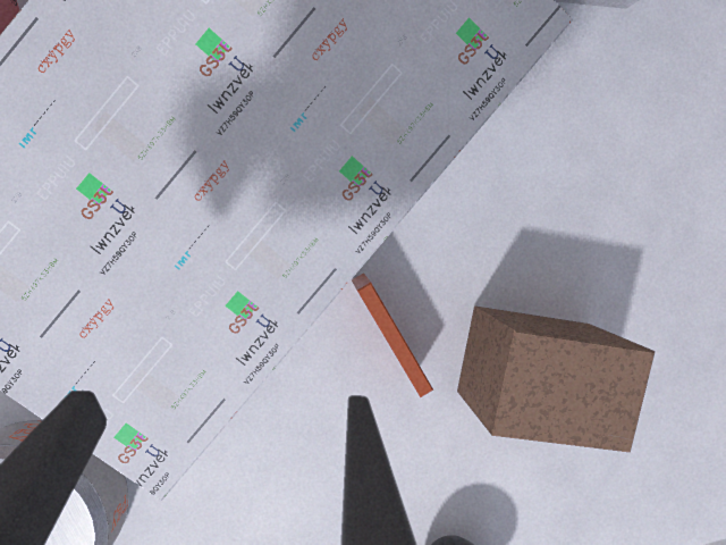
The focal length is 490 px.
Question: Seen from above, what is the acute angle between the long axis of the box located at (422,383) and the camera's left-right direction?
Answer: Approx. 60°

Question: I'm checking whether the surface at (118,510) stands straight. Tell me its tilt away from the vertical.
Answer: Approx. 0°

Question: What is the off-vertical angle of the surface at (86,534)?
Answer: Approx. 90°

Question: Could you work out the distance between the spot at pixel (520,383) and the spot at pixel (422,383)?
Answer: Approx. 45 mm

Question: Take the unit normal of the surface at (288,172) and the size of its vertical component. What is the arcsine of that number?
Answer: Approx. 90°

